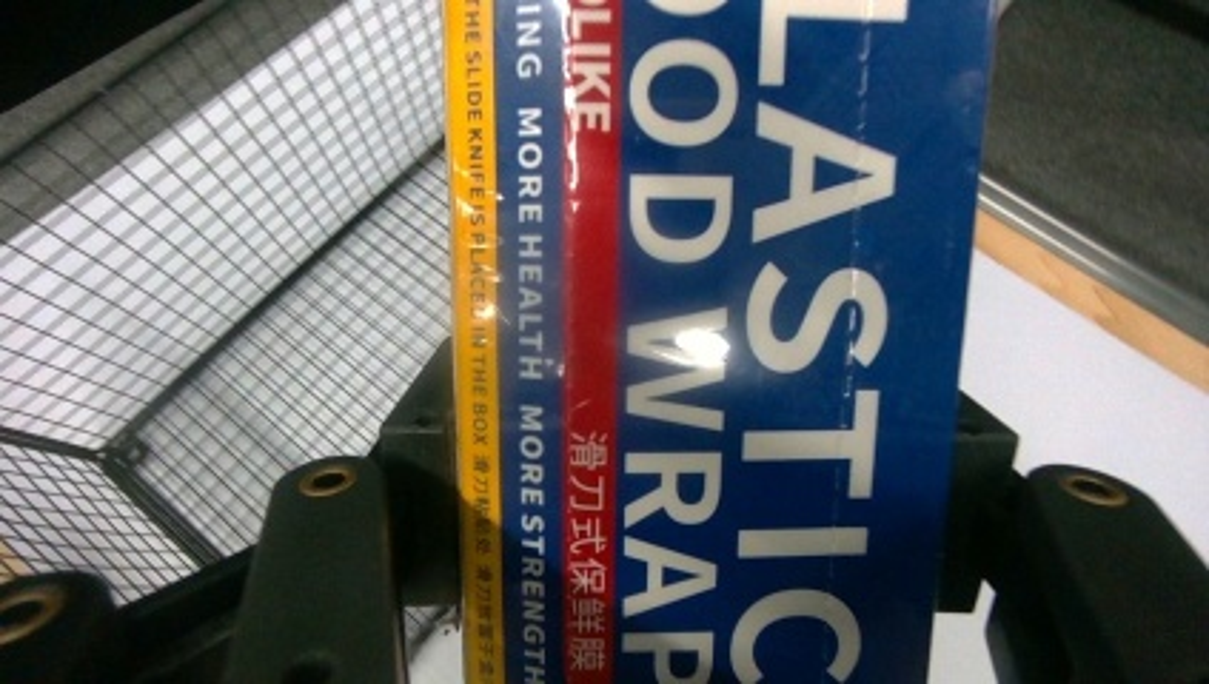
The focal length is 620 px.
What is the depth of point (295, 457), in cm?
34.0
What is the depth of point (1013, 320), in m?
0.385
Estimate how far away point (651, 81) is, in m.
0.049
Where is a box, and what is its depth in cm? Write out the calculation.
Location: (717, 149)
Edge pixels: (457, 342), (959, 342)
Span in pixels = 959 - 457 = 502 px
Real span ≈ 4.4 cm
Depth = focal length * real span / span in pixels = 620 * 4.4 / 502 = 5.4 cm
